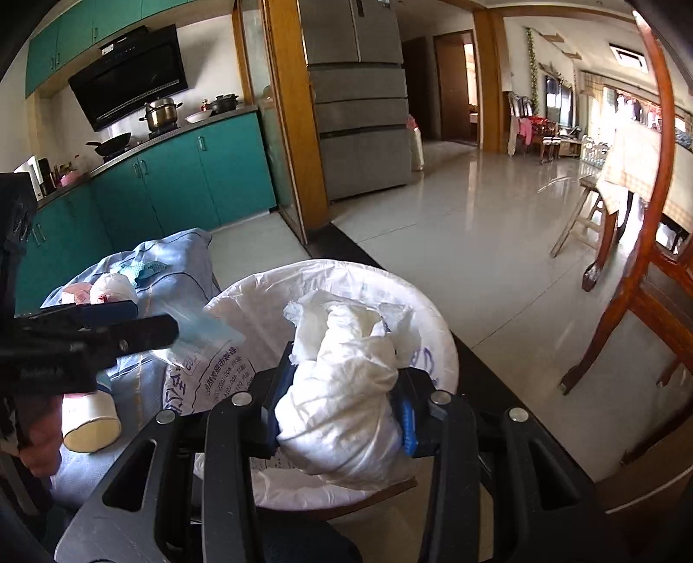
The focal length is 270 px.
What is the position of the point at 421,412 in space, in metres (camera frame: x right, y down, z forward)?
(0.024, 0.041, 0.073)

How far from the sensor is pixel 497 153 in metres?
3.049

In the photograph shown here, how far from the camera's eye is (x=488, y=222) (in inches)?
55.02

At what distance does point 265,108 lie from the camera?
4.314ft

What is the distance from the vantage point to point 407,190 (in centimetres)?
193.5

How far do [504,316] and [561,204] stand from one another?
64.44 inches

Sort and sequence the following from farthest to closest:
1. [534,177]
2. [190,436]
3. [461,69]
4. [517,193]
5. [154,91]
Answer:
[461,69] > [534,177] > [517,193] > [154,91] > [190,436]

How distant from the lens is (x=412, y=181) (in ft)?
6.940

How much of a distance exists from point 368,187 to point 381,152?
279 mm

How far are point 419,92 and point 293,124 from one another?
386.8cm

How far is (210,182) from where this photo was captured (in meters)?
1.507

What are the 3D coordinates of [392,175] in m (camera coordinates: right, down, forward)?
(0.366, -0.798, 1.871)

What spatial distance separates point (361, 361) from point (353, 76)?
185.7 cm

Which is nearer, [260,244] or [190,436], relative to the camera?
[190,436]

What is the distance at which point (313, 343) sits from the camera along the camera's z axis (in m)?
0.100

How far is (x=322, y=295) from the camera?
117mm

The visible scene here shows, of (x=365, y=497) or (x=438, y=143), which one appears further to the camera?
(x=438, y=143)

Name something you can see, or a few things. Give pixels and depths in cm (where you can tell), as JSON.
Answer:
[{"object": "paper cup", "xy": [92, 419]}, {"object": "crumpled white plastic bag", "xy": [343, 390], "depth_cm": 7.6}]
